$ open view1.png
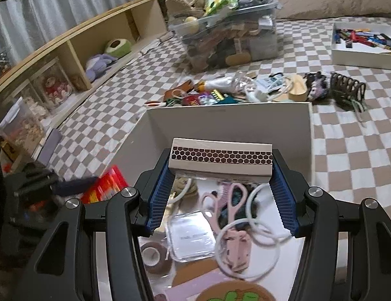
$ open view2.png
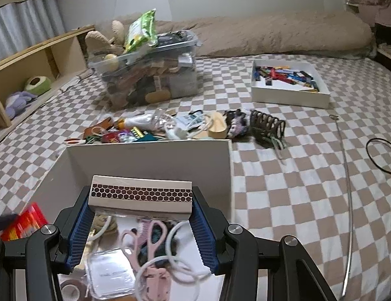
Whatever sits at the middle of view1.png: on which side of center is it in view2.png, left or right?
left
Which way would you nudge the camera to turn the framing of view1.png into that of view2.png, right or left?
right
